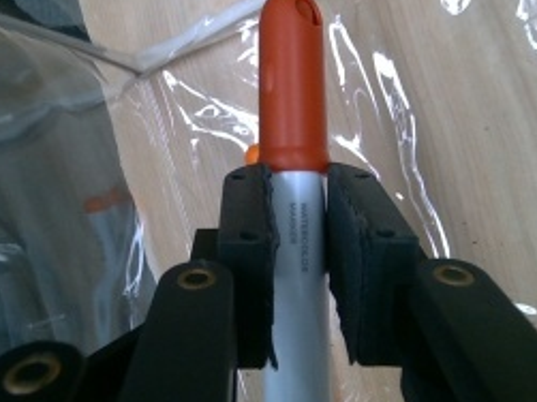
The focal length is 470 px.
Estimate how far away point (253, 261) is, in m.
0.077
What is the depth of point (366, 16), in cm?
19.8
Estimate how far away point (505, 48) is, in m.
0.183
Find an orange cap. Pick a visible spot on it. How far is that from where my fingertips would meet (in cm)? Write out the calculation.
Where the fingertips would meet: at (292, 196), depth ≈ 11.2 cm
Orange cap: at (292, 82), depth ≈ 12.2 cm
Forward = object depth - fingertip depth = 12.2 - 11.2 = 1.0 cm
Right of the fingertips ≈ 0.1 cm
Down from the fingertips ≈ -2.9 cm
Straight-line distance = √(forward² + right² + down²) = √(1.0² + 0.1² + (-2.9)²) = 3.1 cm
